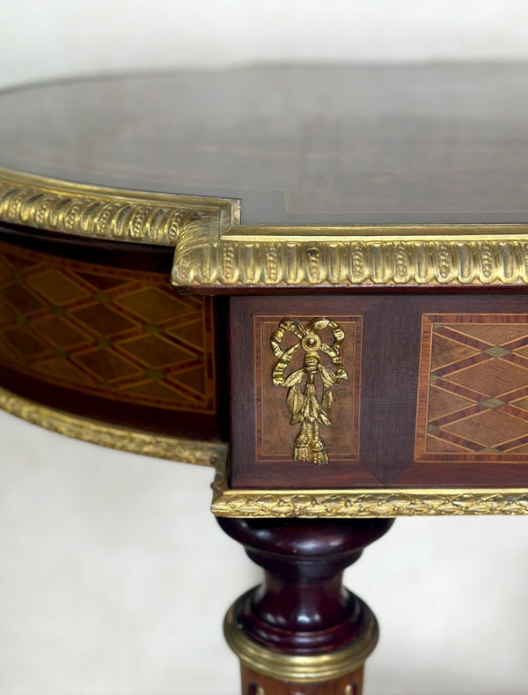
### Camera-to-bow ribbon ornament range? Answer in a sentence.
The bow ribbon ornament lies at roughly 88.9 cm from the camera.

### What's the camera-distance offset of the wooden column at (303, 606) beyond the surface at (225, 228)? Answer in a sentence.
In this image, the wooden column at (303, 606) is behind the surface at (225, 228) by roughly 18.1 cm.

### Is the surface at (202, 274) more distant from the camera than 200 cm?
No.

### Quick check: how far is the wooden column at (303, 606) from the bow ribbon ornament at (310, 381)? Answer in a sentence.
The real-world distance between the wooden column at (303, 606) and the bow ribbon ornament at (310, 381) is approximately 21.7 cm.

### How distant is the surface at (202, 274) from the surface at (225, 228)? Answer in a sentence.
The surface at (225, 228) and the surface at (202, 274) are 3.8 cm apart.

